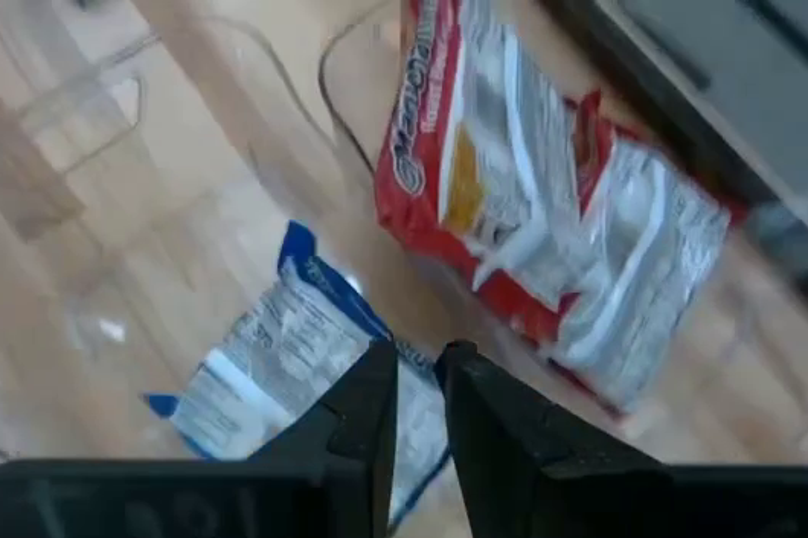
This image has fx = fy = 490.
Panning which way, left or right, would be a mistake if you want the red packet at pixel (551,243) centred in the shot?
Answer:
left
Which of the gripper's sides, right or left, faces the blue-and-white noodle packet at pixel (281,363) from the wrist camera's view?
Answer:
left
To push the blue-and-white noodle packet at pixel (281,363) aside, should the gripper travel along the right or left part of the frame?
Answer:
left
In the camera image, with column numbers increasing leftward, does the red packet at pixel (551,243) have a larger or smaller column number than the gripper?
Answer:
smaller
